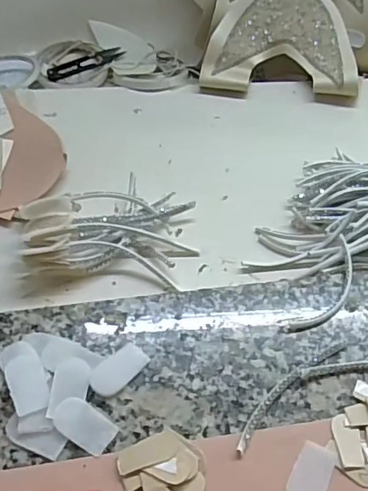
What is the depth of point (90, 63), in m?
0.65
